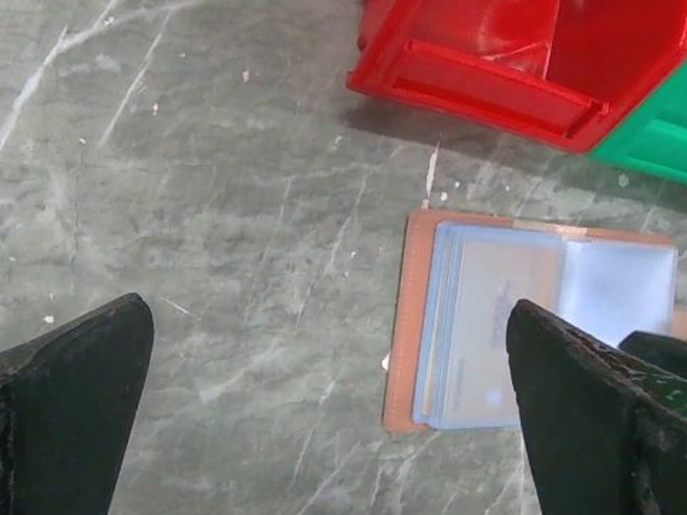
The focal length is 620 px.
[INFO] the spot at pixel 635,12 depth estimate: 25.3 centimetres.
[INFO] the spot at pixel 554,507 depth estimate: 11.6 centimetres.
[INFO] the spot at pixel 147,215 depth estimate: 24.1 centimetres.
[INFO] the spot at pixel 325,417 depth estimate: 28.0 centimetres.
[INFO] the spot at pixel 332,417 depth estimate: 28.2 centimetres.
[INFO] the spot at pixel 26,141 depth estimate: 22.2 centimetres.
